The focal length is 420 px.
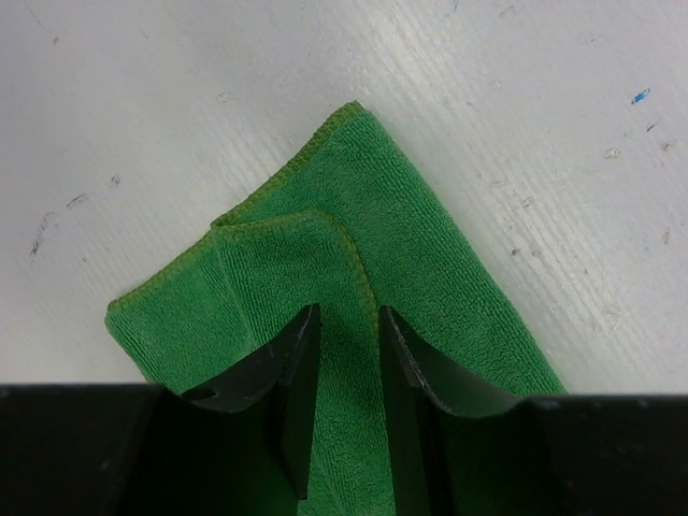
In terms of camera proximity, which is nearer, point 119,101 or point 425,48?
point 425,48

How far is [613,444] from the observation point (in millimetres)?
31

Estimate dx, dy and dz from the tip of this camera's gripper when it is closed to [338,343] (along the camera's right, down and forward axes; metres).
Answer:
(-0.004, 0.013, 0.019)

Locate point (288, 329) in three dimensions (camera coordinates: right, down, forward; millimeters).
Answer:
(-18, 18, 117)

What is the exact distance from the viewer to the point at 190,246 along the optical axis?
0.177m

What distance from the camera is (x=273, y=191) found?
0.535 feet

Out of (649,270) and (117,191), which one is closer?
(649,270)

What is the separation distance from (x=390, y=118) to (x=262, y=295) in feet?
0.275

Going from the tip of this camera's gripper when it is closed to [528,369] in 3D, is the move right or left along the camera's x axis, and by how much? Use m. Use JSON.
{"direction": "right", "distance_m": 0.066}

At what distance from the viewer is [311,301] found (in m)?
0.167

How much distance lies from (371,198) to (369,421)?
91mm

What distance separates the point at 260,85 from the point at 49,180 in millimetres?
107

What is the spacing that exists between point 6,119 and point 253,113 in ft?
0.380

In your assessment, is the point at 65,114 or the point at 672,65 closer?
the point at 672,65

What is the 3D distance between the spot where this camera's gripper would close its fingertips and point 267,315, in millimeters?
40

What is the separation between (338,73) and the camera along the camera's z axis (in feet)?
0.504

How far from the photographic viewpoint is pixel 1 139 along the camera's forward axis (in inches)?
7.33

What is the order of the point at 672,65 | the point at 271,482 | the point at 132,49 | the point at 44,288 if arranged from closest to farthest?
the point at 271,482
the point at 672,65
the point at 132,49
the point at 44,288

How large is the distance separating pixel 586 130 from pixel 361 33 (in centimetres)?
8.5

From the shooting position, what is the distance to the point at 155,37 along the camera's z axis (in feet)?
0.539

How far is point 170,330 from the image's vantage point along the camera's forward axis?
18.4 cm

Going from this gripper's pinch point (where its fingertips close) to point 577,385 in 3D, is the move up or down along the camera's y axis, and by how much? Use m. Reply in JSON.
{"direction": "down", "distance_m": 0.027}

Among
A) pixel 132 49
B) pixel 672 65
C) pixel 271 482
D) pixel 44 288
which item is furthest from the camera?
pixel 44 288

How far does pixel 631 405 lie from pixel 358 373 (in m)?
0.143

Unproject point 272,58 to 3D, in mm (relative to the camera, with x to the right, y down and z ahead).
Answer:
(-30, -77, 157)

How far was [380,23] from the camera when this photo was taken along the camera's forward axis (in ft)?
0.485

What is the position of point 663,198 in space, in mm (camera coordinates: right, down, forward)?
(105, -22, 141)
